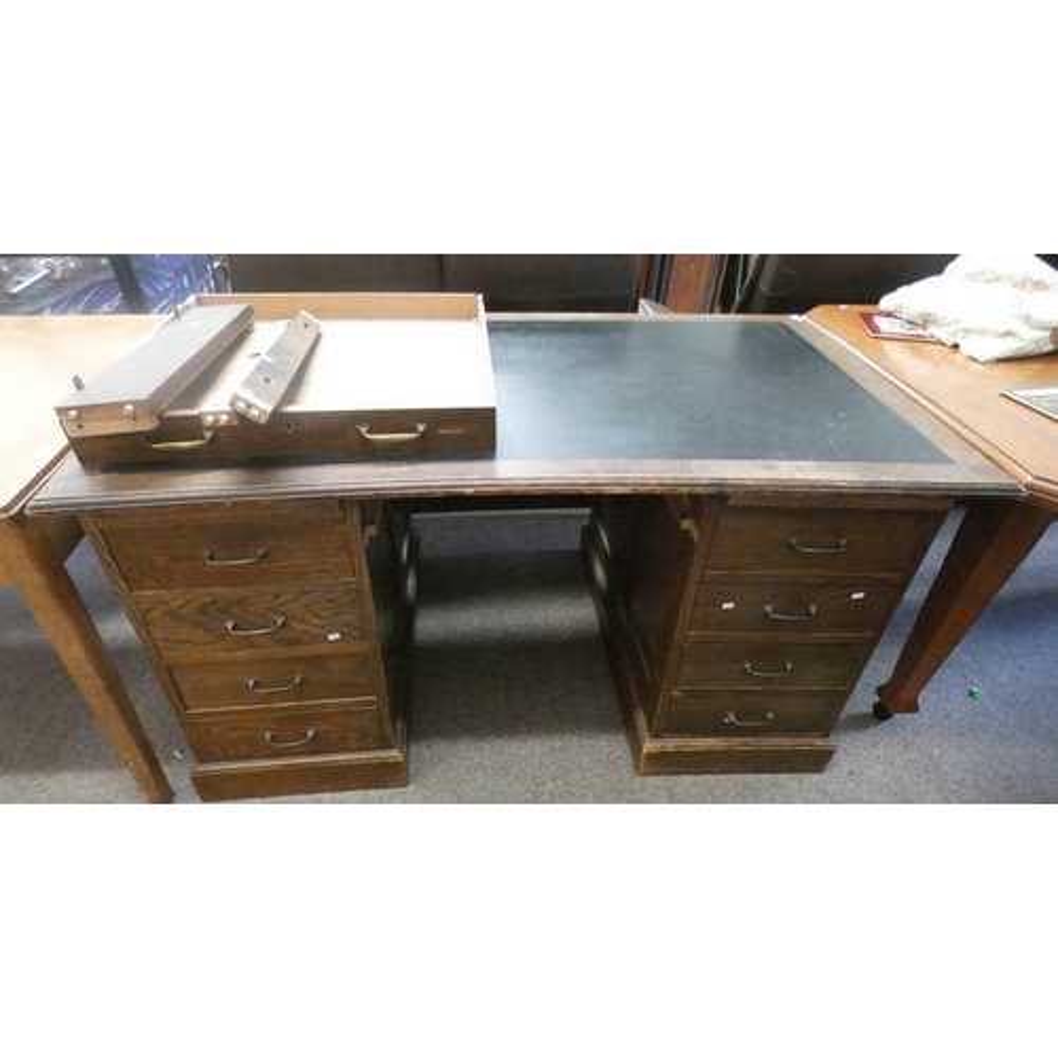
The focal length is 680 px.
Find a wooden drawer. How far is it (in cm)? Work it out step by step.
Pixel: (233, 549)
Opposite edges: (113, 553), (348, 544)
Size in the image = √((348 - 113)² + (553 - 544)²) = 235 px
Actual size ≈ 35.7 cm
Depth = focal length × actual size / size in the image = 680 × 35.7 / 235 = 103.3 cm
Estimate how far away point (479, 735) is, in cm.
149.7
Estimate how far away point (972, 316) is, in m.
1.506
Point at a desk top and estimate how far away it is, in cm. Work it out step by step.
Pixel: (625, 426)
Opposite edges: (32, 502), (1006, 477)
Size in the image = √((1006 - 32)² + (502 - 477)²) = 974 px
Actual size ≈ 161.6 cm
Depth = focal length × actual size / size in the image = 680 × 161.6 / 974 = 112.8 cm
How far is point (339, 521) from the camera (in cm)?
103.5
